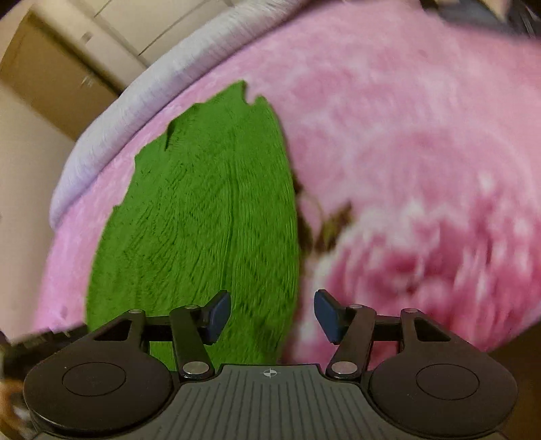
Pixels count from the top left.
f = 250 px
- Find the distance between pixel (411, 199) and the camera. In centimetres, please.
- 17 centimetres
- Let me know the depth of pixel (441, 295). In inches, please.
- 5 inches
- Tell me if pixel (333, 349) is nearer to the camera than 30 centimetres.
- Yes
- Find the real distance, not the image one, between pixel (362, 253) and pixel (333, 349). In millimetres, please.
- 71 millimetres
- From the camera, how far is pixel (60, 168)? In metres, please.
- 1.82 metres
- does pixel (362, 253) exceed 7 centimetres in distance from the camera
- Yes
